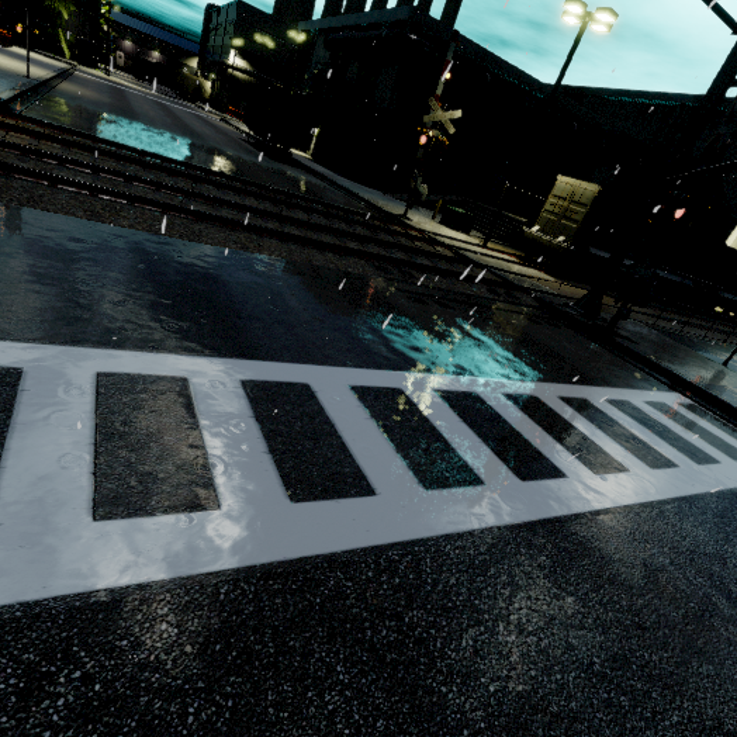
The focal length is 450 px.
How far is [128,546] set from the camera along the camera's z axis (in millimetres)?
2773

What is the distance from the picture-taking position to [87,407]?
376cm

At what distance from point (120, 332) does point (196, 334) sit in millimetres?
866

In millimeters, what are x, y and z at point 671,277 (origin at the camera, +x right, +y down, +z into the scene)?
(17049, -5054, 26344)

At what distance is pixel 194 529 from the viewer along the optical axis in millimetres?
3054

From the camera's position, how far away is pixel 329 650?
264 centimetres

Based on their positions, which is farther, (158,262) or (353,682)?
(158,262)

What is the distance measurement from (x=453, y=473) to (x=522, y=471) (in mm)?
1040

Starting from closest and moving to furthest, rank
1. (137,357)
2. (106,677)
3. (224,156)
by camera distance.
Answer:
(106,677) → (137,357) → (224,156)

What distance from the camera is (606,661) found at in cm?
329

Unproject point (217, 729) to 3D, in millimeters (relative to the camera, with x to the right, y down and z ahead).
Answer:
(-739, 1765, 2103)

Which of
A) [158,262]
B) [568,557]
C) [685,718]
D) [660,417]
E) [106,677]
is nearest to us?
[106,677]

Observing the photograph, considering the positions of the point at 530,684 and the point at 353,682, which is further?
the point at 530,684

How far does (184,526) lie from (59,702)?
1170 mm

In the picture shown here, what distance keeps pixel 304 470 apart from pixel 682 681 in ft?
10.9

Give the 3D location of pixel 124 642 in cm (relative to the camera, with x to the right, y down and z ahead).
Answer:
(-130, 146, 229)

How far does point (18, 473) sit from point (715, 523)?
743cm

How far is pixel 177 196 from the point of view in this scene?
11.3 m

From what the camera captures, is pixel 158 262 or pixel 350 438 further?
pixel 158 262

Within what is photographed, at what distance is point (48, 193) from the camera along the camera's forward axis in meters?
8.01

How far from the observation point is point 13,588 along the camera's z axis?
233 centimetres

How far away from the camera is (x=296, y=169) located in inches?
1182

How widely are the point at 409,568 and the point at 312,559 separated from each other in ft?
2.54
